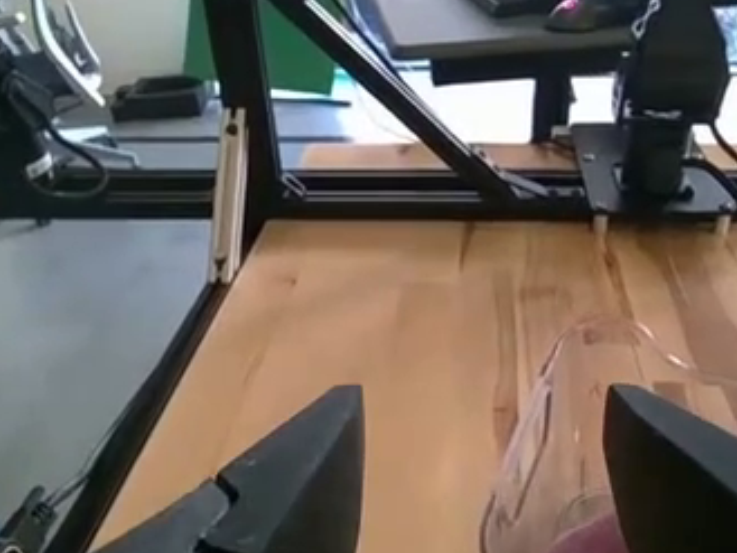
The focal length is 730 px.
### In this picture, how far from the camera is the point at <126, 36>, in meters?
Roughly 3.665 meters from the viewpoint.

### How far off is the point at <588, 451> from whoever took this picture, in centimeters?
Roughly 41.5 centimeters from the viewpoint.

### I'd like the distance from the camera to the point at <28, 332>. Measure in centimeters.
It's roughly 219.8 centimeters from the lens.

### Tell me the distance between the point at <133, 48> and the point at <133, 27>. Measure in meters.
Roughly 0.097 meters in a straight line.

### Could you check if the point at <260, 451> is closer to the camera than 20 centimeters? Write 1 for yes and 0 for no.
1

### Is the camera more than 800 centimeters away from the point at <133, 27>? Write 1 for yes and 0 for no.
0

